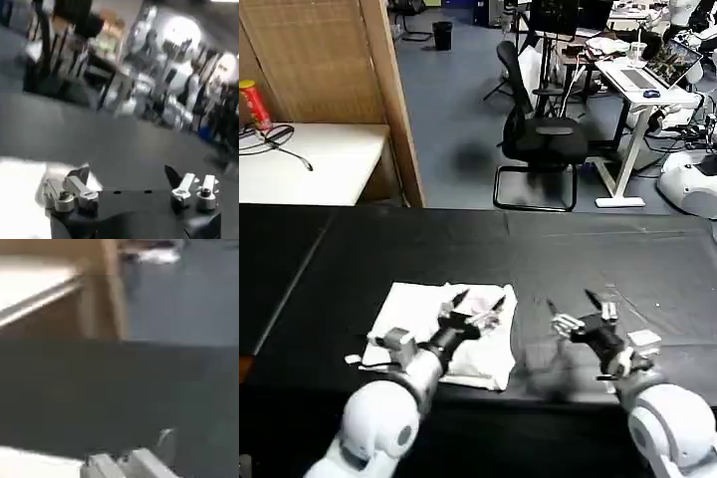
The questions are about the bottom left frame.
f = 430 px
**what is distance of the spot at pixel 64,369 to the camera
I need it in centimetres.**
Around 67.4 centimetres.

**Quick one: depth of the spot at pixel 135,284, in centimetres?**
Around 418.8 centimetres.

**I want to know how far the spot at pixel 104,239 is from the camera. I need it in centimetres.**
Around 118.5 centimetres.

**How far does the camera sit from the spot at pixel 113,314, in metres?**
Around 1.295 metres.

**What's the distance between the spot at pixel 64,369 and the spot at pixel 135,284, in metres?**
Around 3.593 metres.

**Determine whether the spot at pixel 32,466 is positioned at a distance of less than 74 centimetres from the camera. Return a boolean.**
True

